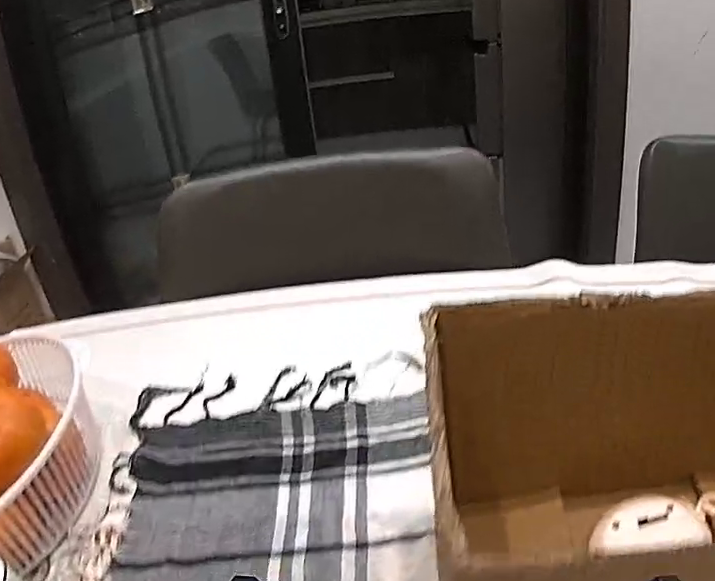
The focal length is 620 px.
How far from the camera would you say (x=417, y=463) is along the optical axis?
405 millimetres

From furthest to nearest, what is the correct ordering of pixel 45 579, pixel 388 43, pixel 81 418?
pixel 388 43
pixel 81 418
pixel 45 579

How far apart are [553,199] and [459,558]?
1644 mm

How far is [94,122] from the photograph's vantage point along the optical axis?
1521mm

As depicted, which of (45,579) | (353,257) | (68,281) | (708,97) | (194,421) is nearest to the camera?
(45,579)

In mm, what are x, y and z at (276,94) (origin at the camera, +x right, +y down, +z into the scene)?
(-206, -483, 1450)

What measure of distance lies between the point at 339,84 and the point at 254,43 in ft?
6.306

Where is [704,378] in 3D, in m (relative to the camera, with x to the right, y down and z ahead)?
(0.189, 0.042, 0.297)

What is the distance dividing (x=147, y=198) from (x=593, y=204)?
3.856ft

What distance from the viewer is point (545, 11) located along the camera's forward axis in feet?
4.628

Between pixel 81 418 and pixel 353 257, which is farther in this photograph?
pixel 353 257

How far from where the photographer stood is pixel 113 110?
150.6 cm

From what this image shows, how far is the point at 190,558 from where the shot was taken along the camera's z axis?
0.364m

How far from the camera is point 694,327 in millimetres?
281

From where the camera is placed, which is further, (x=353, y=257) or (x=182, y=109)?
(x=182, y=109)

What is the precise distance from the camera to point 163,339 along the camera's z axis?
603mm

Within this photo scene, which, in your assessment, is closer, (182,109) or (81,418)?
(81,418)

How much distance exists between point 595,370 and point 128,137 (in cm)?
152.3

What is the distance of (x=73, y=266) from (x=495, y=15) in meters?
1.354

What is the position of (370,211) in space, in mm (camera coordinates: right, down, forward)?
(12, -82, 635)

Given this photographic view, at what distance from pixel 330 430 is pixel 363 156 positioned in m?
0.311

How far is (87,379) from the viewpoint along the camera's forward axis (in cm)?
56.8

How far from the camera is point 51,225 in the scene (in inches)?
63.88
